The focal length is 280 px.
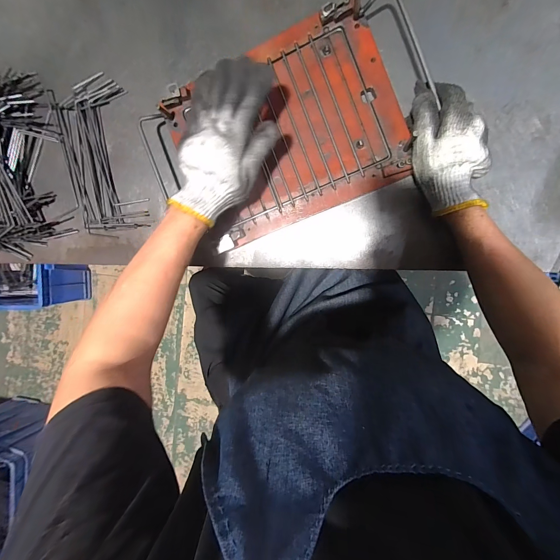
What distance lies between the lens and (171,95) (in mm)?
382

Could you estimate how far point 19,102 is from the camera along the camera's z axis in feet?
1.46

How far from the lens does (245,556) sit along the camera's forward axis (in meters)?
0.15

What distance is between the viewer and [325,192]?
0.38 metres

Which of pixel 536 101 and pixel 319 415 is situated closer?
pixel 319 415

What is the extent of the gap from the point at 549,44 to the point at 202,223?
0.47m

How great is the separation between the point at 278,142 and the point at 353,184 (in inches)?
4.70

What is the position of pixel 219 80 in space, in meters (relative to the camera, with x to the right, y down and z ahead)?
(-0.072, -0.239, 0.325)

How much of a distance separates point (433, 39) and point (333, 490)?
0.50 metres

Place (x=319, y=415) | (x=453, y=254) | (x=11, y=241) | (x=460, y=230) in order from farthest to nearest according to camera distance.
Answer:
1. (x=11, y=241)
2. (x=453, y=254)
3. (x=460, y=230)
4. (x=319, y=415)

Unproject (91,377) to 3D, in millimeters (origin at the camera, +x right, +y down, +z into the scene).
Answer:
(-161, 83, 246)

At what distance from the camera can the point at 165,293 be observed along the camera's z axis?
0.30 meters

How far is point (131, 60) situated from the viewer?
1.373 feet

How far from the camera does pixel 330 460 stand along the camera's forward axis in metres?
0.20

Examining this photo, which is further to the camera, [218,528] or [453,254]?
[453,254]

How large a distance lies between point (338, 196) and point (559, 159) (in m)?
0.27

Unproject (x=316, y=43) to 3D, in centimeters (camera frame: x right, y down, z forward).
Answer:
(4.9, -31.4, 35.7)

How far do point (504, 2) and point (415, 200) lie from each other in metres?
0.26

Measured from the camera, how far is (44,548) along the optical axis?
0.538 ft

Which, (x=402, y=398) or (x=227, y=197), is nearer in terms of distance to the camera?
(x=402, y=398)

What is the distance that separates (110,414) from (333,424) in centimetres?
17.3

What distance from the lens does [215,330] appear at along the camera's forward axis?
0.57 m

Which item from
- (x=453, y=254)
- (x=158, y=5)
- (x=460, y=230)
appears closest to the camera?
(x=460, y=230)
